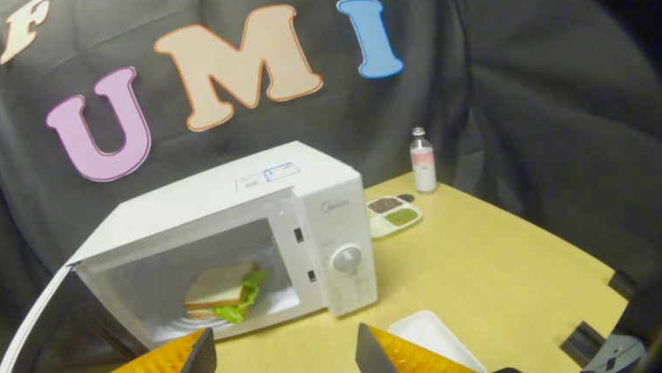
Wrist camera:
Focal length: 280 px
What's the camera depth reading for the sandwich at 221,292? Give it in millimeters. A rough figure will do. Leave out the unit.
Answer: 387
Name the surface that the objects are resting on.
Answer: A yellowish tabletop
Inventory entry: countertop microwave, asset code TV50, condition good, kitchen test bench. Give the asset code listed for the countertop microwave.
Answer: The asset code is TV50.
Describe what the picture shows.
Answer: A white microwave with its door open and a sandwich inside stands on a yellowish table, with a divided dish, a bottle and a white tray nearby, and large colorful letters on a dark curtain behind it.
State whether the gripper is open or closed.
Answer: The gripper is open.
